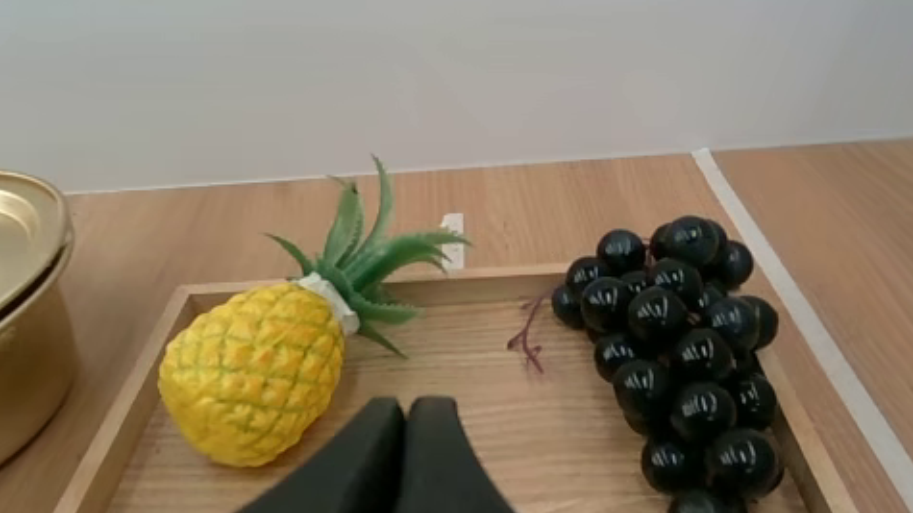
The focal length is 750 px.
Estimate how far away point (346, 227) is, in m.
0.316
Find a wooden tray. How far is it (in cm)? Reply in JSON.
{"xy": [554, 442], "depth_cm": 28.1}
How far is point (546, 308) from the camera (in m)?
0.348
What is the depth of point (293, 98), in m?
0.465
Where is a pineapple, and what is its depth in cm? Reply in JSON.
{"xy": [250, 369], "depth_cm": 24.9}
